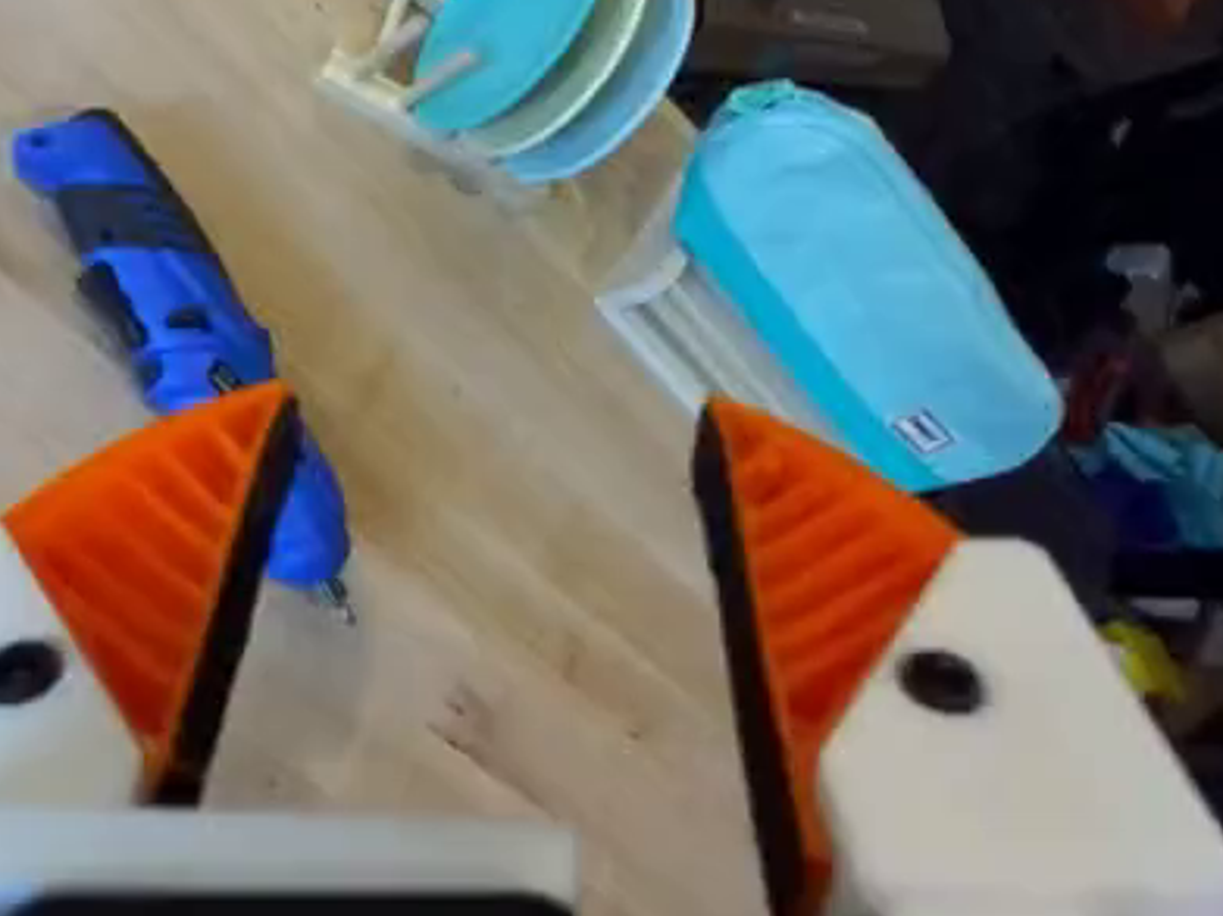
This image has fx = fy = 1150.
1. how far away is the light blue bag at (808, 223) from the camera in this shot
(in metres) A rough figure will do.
It's roughly 0.52m from the lens.
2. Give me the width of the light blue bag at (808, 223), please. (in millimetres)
Maybe 98mm.
